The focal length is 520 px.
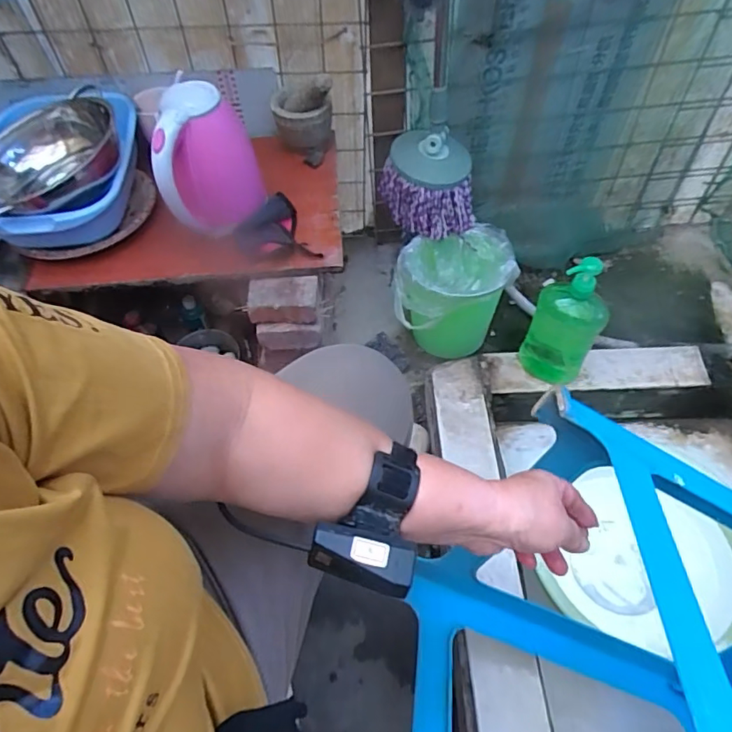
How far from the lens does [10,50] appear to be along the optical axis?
0.933 m

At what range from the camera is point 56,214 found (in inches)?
31.07

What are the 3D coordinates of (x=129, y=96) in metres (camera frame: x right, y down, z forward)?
(-0.424, -0.483, 0.938)

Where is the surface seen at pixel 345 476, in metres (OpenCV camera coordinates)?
(-0.014, 0.075, 0.355)

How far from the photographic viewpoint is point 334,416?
14.61 inches

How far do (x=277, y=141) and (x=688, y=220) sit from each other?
1.032 meters

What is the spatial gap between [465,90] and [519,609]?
941mm

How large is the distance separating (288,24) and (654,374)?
3.046 feet

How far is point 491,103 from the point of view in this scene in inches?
42.41

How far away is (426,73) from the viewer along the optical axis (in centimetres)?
102.6

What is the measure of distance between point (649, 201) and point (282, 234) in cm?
92.5

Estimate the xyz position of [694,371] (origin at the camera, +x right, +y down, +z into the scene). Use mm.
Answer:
(618, 11, 986)

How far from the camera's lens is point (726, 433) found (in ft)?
3.491

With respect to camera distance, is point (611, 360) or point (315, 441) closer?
point (315, 441)

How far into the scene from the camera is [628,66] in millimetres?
1008

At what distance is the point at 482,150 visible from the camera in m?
1.173

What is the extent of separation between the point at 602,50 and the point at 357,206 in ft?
1.948

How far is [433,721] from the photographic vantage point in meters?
0.575

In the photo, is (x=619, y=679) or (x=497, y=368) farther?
(x=497, y=368)

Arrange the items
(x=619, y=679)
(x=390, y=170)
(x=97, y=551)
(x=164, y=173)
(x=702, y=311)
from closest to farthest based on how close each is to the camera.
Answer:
(x=97, y=551) < (x=619, y=679) < (x=164, y=173) < (x=390, y=170) < (x=702, y=311)

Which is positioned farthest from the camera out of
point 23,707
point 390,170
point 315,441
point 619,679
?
point 390,170

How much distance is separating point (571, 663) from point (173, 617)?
0.591 m
